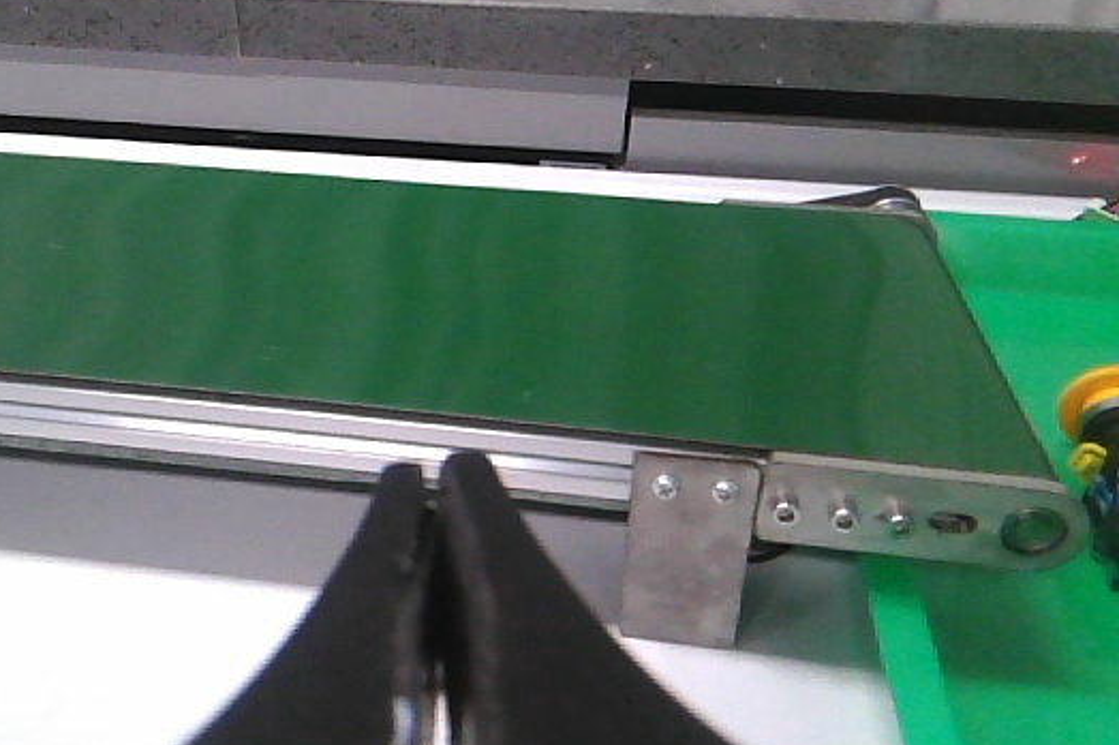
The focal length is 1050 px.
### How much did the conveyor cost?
Can't tell from the photo

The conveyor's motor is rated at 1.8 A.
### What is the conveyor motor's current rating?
The conveyor's motor is rated at 1.8 A.

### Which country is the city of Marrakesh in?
Marrakesh is in Morocco.

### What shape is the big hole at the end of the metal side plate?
Round

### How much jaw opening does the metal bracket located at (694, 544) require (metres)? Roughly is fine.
0.03

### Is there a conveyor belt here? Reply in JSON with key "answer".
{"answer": "yes"}

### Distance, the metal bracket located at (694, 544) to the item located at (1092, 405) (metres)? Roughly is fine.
0.18

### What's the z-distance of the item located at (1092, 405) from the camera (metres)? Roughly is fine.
0.37

